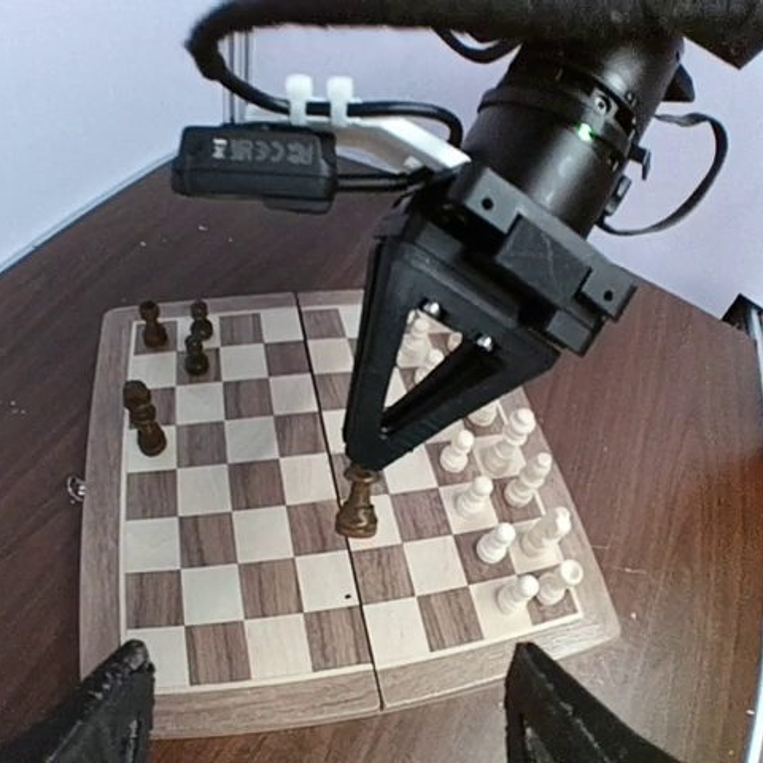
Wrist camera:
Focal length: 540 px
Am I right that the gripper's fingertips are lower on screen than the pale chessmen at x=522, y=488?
Yes.
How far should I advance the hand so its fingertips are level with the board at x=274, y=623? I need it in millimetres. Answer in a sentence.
The board at x=274, y=623 lies ahead of the gripper tips, along the gripper axis, by 115 mm.
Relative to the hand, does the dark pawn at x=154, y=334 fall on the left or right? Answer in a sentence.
To bring the tool in line with the dark pawn at x=154, y=334, nudge it left.
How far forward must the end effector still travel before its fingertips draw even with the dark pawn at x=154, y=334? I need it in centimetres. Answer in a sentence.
Only counting the approach direction, the dark pawn at x=154, y=334 is forward of the fingertip plane by 27.0 cm.
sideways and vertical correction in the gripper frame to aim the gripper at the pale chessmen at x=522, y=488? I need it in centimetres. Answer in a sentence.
The alignment correction needed for the pale chessmen at x=522, y=488 in the gripper's frame is 11.0 cm right and 8.1 cm down.
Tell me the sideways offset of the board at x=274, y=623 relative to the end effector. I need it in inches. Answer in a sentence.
In the left-right direction, the board at x=274, y=623 is displaced from the claw by 1.1 in left.
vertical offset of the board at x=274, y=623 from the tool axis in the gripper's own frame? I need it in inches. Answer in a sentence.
For the arm to point straight at the board at x=274, y=623, its up/down shift in the end effector's frame is 4.6 in down.
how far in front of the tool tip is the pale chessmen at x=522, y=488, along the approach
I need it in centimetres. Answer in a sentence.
Along where the gripper points, the separation between its tips and the pale chessmen at x=522, y=488 is 18.1 cm.
